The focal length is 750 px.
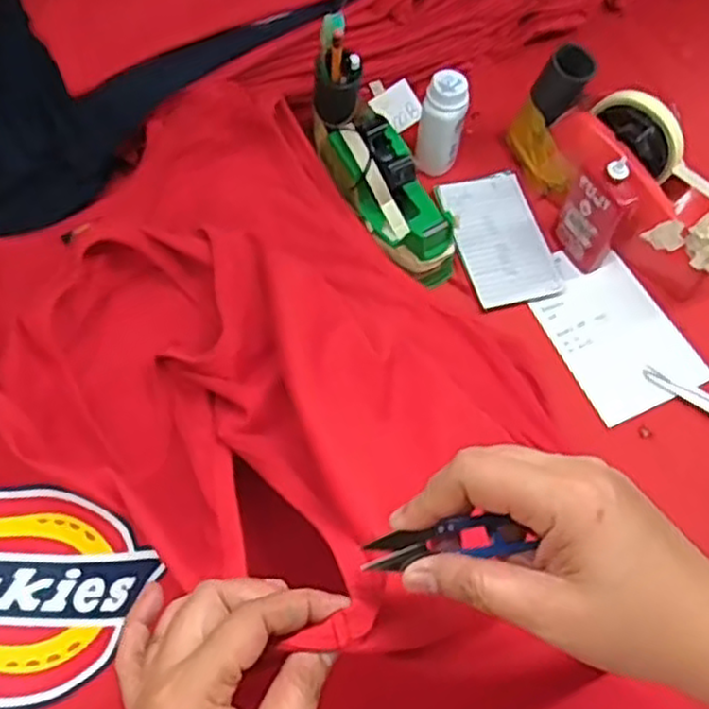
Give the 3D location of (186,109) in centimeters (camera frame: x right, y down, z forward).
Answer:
(-14.0, -20.5, 62.6)

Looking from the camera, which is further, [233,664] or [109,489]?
[109,489]

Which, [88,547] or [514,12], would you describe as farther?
[514,12]

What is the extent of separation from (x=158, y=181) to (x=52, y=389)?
0.204m

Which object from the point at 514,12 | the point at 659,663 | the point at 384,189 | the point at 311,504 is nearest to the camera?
the point at 659,663

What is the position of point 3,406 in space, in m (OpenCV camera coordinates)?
(-0.242, 0.035, 0.515)

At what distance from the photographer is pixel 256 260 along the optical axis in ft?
1.968

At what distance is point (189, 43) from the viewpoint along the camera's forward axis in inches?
25.26

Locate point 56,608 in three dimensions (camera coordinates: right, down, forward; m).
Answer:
(-0.189, 0.161, 0.475)

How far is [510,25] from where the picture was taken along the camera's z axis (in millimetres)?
754

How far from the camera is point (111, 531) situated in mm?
482

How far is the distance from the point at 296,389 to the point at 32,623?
8.70 inches

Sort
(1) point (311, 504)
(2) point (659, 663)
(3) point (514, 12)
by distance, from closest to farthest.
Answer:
(2) point (659, 663), (1) point (311, 504), (3) point (514, 12)

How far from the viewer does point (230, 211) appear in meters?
0.653

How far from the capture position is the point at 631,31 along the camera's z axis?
0.819 metres

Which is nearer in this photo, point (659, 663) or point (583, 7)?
point (659, 663)

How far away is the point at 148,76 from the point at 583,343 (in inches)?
17.44

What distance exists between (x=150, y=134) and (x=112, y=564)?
0.360m

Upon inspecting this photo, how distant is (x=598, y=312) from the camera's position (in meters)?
0.670

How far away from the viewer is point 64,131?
0.640 meters

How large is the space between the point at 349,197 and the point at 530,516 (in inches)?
16.17

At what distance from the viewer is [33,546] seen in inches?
19.27

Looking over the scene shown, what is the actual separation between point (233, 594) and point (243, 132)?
418mm
